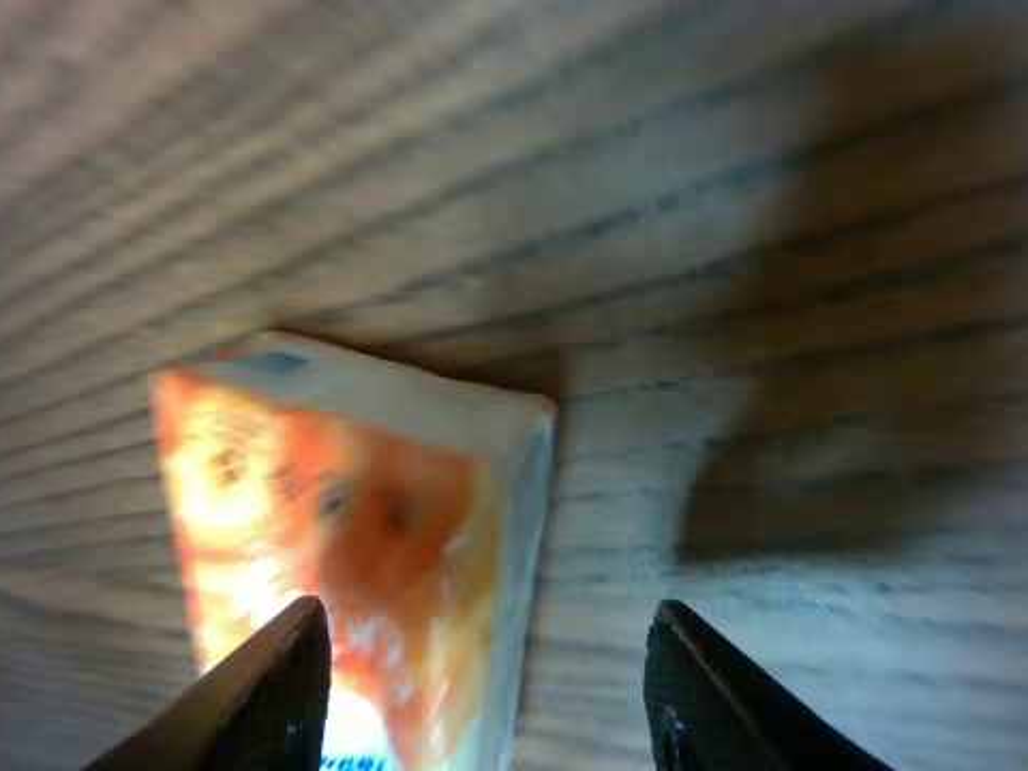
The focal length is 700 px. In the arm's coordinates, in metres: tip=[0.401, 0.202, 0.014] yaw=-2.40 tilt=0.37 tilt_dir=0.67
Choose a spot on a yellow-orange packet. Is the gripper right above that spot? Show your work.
Yellow-orange packet: pixel (354, 467)
Spot straight below the gripper: (482, 637)
Error right in the picture ~ -0.018 m
Error up in the picture ~ 0.023 m
Picture right, in the arm's axes = (cos(yaw), sin(yaw)) = (cos(-2.40), sin(-2.40)) = (-0.737, -0.675)
Picture up, in the arm's axes = (-sin(yaw), cos(yaw)) = (0.675, -0.737)
Move = error right * picture right + error up * picture up = -0.018 * (-0.737, -0.675) + 0.023 * (0.675, -0.737) = (0.029, -0.005) m
Target = tip + move = (0.401, 0.202) + (0.029, -0.005) = (0.430, 0.197) m
Distance to move = sqrt(0.029**2 + (-0.005)**2) = 0.029 m
Lined up (within 0.02 m)? 0.029 >= 0.02, so no
